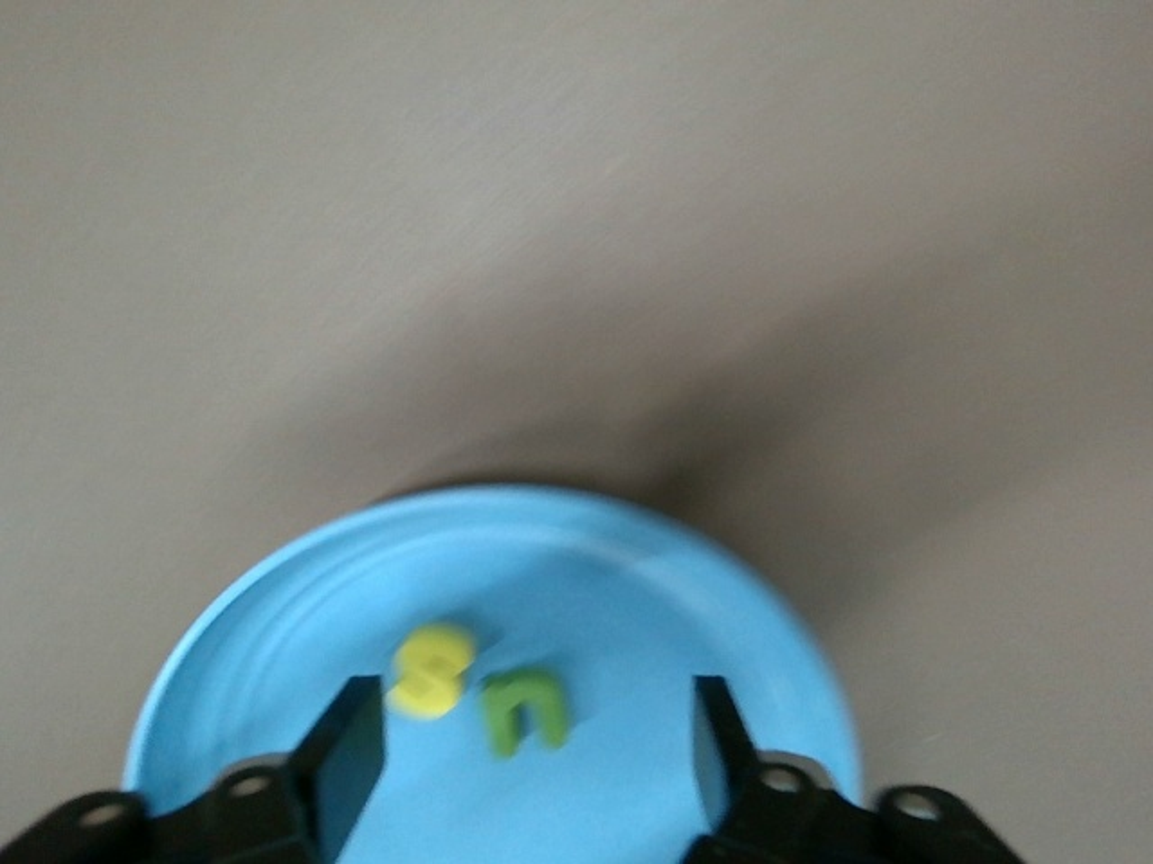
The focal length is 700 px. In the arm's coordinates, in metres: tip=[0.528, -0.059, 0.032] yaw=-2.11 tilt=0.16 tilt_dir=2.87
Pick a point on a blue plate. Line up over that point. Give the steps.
Blue plate: at (595, 589)
Spot straight below the gripper: (540, 632)
Gap right in the picture ~ 0.016 m
Gap up in the picture ~ 0.013 m
Picture right, in the arm's axes = (cos(yaw), sin(yaw)) = (cos(-2.11), sin(-2.11)) = (-0.513, -0.858)
Picture up, in the arm's axes = (-sin(yaw), cos(yaw)) = (0.858, -0.513)
Move = gap right * picture right + gap up * picture up = 0.016 * (-0.513, -0.858) + 0.013 * (0.858, -0.513) = (0.003, -0.020) m
Target = tip + move = (0.528, -0.059) + (0.003, -0.020) = (0.531, -0.079) m
Distance to move = sqrt(0.003**2 + (-0.020)**2) = 0.02022 m
Lined up before the move (within 0.02 m)? 0.02022 >= 0.02, so no
